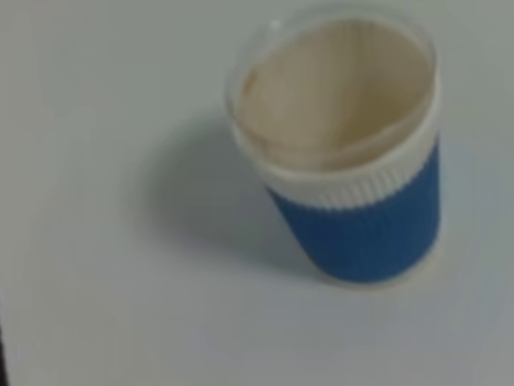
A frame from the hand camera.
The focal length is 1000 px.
* **width of the blue-and-white cup at 334,91 (cm):** 6.3
* **estimated depth of the blue-and-white cup at 334,91 (cm):** 34.3
